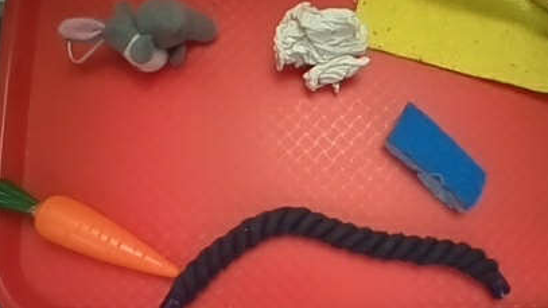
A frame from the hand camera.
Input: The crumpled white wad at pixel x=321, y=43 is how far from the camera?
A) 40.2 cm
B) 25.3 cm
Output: B) 25.3 cm
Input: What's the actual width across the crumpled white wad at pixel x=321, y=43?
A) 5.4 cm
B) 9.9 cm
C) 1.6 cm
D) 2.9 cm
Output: A) 5.4 cm
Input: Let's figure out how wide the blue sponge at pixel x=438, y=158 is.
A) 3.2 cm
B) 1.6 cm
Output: A) 3.2 cm
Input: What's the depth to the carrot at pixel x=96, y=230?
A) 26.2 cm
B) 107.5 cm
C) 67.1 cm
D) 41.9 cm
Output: A) 26.2 cm
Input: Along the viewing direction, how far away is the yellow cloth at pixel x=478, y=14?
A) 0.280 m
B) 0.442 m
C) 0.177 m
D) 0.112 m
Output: A) 0.280 m
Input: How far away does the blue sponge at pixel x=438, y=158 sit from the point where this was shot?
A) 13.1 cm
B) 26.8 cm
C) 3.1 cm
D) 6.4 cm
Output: B) 26.8 cm
